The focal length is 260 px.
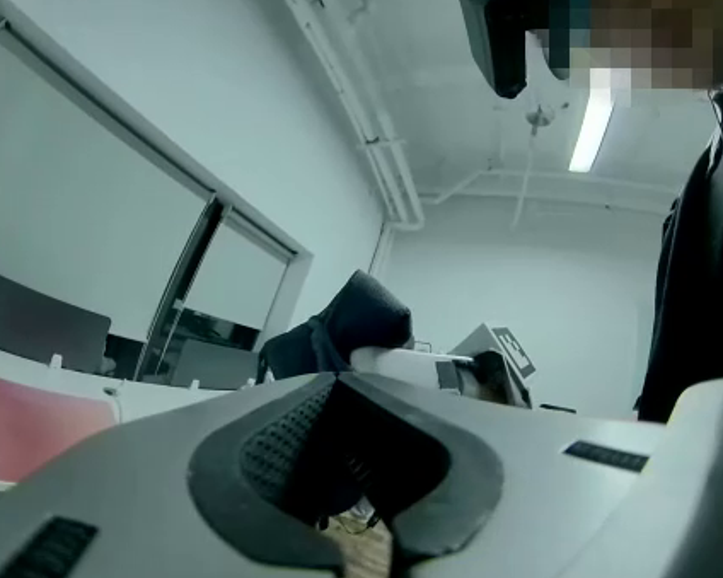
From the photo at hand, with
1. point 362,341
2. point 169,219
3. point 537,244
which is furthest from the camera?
point 537,244

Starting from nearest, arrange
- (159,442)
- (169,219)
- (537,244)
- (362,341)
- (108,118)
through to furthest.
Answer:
1. (159,442)
2. (362,341)
3. (108,118)
4. (169,219)
5. (537,244)

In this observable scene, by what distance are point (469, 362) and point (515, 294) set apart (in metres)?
2.237

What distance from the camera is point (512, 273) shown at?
2108 millimetres

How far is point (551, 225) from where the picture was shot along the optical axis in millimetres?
2086

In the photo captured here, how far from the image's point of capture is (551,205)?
212.2cm

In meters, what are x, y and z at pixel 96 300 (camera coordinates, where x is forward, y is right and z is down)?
(0.666, -0.954, 0.082)

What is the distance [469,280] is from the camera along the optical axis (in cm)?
220.6

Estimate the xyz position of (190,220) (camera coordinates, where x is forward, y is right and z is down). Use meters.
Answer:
(0.944, -0.743, -0.281)

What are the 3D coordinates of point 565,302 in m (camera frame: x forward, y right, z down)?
(1.920, 1.712, 0.162)

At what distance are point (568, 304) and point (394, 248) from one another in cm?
162.6

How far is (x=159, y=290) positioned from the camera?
0.899 meters

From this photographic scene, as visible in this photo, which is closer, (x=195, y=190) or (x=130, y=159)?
(x=130, y=159)

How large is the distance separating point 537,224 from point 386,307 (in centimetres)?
262.7

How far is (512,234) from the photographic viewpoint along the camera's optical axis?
7.169 ft

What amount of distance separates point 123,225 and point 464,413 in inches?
44.16

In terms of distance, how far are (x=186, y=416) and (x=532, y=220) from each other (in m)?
2.742

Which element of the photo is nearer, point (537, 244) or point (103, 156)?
point (103, 156)

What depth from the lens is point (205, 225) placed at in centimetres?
105.4

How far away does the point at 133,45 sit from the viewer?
41.9cm

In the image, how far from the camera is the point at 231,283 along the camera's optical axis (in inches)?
50.69

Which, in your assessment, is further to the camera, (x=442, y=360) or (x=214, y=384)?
(x=214, y=384)

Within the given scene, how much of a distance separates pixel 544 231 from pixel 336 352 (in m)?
2.637
